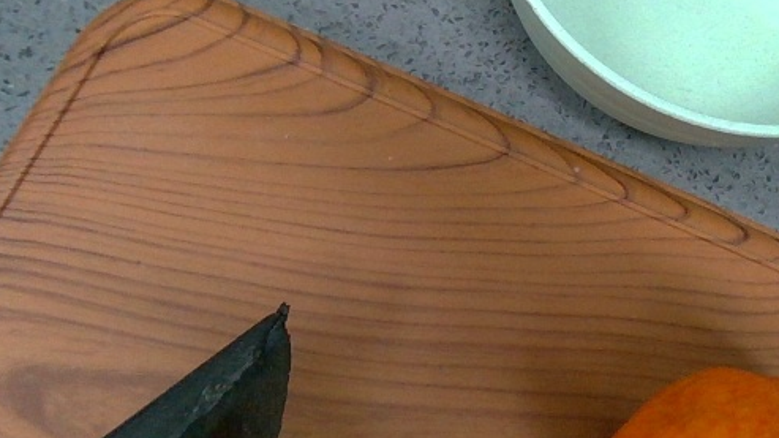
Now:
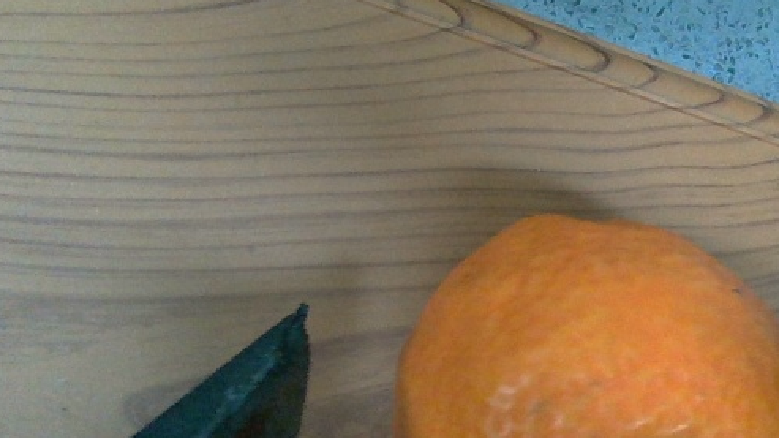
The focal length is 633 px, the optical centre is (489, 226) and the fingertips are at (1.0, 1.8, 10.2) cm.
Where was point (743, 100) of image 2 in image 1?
out of view
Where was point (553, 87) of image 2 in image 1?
[699, 255]
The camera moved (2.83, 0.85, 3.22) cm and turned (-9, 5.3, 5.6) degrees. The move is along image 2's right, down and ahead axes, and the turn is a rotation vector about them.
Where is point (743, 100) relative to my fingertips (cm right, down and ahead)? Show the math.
Same point in image 1: out of view, so can't triangulate
Depth ≈ 17.3 cm
Right of the camera = (x - centre x) × depth / focal length = (743 - 489) × 17.3 / 633 = 6.9 cm
Down from the camera = (y - centre y) × depth / focal length = (100 - 226) × 17.3 / 633 = -3.4 cm
Offset = (right, down, depth) - fingertips = (6.9, -3.4, 17.3) - (1.0, 1.8, 10.2) = (5.9, -5.2, 7.1) cm
Is that point where the fingertips would close? no
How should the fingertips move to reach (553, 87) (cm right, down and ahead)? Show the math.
Same point in image 1: (699, 255)
Lens distortion: small
Corrected for the turn = (699, 255) rotated by (9, -5.3, -5.6) degrees = (634, 138)
Disparity in x = 634 - 553 = 81 px
Pixels from centre = 634 - 489 = 145 px
Depth = (focal length × move right - pixels from centre × move ahead) / disparity = (633 × 2.83 - 145 × 3.22) / 81 = (1791.39 - 466.9) / 81 = 1324.49 / 81 = 16.4 cm
Right of the camera = (x - centre x) × depth / focal length = (553 - 489) × 16.4 / 633 = 1.7 cm
Down from the camera = (y - centre y) × depth / focal length = (87 - 226) × 16.4 / 633 = -3.6 cm
Offset = (right, down, depth) - fingertips = (1.7, -3.6, 16.4) - (1.0, 1.8, 10.2) = (0.7, -5.4, 6.2) cm
Is that point where the fingertips would close? no
